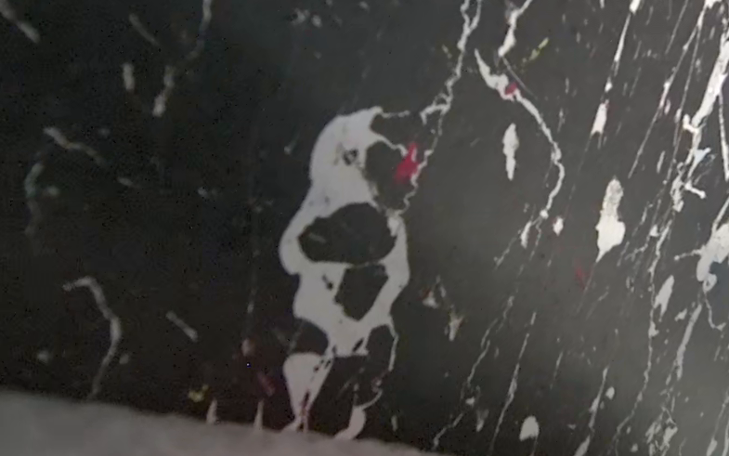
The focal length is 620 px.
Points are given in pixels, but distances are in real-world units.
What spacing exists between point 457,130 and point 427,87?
0.01 meters

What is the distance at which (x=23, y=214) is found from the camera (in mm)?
92

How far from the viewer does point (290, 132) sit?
0.10m

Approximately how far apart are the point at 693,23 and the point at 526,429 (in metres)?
0.10

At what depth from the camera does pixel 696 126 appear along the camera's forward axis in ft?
0.49

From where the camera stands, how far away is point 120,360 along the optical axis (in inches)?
4.15

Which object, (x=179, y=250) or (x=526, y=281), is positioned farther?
(x=526, y=281)

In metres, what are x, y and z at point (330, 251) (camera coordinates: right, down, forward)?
(-0.005, 0.003, 0.114)

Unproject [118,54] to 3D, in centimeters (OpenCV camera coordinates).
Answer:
(-2.9, -2.1, 8.8)

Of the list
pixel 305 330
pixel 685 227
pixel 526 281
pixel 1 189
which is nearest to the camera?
pixel 1 189

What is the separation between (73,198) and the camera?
0.307 ft

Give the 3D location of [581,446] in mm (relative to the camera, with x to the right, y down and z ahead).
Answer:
(63, 60, 178)

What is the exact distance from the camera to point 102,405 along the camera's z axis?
0.11 meters

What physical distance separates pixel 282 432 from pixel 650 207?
9.9cm

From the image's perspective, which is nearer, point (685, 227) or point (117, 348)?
point (117, 348)

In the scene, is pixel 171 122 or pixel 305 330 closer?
pixel 171 122

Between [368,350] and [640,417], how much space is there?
0.11 m

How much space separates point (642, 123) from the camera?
138 mm

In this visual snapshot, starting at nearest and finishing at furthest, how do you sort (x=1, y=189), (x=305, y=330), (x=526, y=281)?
(x=1, y=189), (x=305, y=330), (x=526, y=281)

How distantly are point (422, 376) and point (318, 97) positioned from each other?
0.06 meters

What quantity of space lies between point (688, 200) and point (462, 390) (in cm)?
8.0

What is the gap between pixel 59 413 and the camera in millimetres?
104

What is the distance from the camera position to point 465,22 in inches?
4.22
